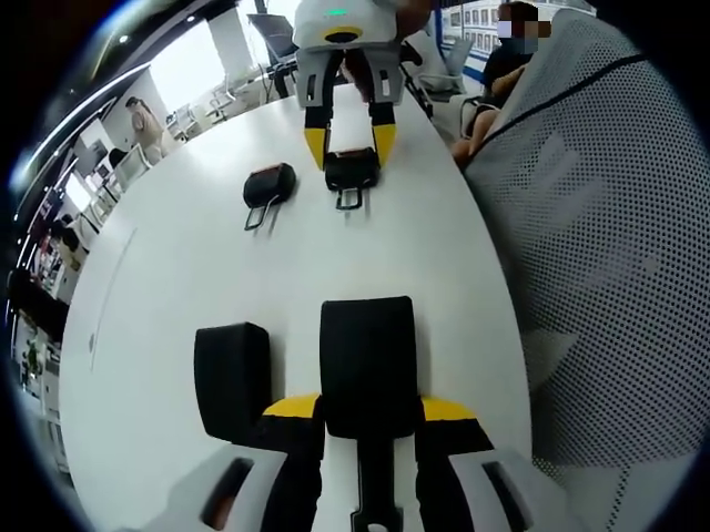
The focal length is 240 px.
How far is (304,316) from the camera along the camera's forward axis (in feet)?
0.503

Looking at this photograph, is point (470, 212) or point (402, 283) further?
point (470, 212)

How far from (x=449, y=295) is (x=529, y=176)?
0.113m

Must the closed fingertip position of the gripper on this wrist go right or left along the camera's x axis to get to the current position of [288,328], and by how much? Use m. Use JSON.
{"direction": "left", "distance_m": 0.055}

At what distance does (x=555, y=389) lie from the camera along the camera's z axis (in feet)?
0.348

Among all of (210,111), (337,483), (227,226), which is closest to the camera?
(337,483)

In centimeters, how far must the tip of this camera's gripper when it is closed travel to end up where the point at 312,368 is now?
4.2

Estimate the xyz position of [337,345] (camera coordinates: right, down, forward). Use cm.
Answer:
(-1.3, 2.9, 10.6)

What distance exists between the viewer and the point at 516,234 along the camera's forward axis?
15.4 centimetres

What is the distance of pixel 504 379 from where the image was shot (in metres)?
0.118

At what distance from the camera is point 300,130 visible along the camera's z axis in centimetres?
30.7

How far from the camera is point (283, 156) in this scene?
0.867ft

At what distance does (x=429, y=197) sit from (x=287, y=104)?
1.580 feet

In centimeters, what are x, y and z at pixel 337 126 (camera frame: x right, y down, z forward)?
(-4.2, -23.4, 29.2)

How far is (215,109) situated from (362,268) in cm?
397.8

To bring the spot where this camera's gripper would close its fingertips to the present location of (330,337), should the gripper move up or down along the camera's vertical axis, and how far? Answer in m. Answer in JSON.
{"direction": "up", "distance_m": 0.033}

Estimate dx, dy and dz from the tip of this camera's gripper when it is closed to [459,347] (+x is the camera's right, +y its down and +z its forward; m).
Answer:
(0.054, -0.020, 0.016)

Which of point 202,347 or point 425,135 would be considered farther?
point 425,135

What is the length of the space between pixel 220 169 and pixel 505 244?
1.298 feet

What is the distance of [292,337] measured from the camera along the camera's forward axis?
147 millimetres

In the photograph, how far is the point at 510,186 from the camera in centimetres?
15.4

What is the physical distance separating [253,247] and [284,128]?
27.7cm

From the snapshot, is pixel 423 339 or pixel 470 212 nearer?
pixel 423 339

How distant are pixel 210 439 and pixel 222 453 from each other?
11.4 cm

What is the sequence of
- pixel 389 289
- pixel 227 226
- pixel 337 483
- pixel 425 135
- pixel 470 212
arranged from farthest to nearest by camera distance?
pixel 425 135, pixel 227 226, pixel 470 212, pixel 389 289, pixel 337 483

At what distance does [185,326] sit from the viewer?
0.160 m

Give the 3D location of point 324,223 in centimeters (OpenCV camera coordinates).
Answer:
(-3.5, -5.1, 19.1)
